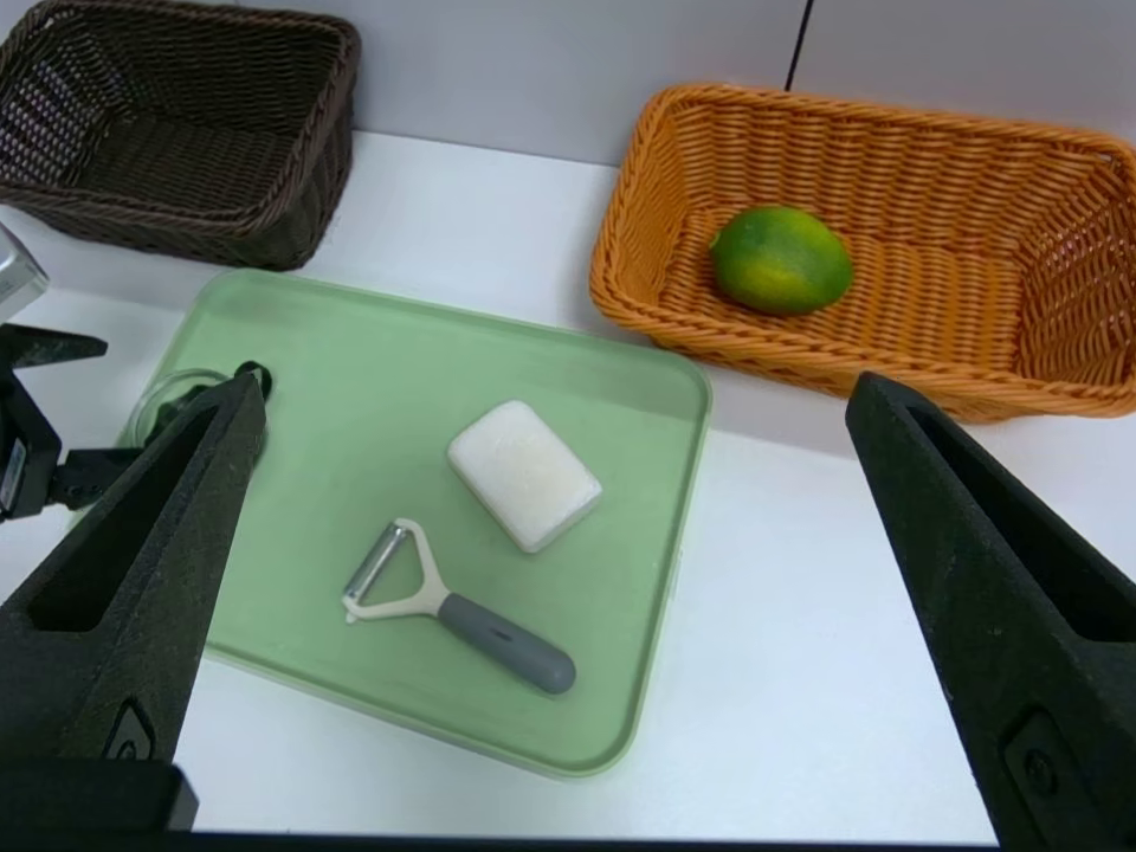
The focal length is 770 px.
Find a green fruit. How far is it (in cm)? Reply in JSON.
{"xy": [780, 258], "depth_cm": 45.5}
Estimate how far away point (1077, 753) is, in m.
0.069
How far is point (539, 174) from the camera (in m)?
0.608
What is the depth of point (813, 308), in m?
0.473
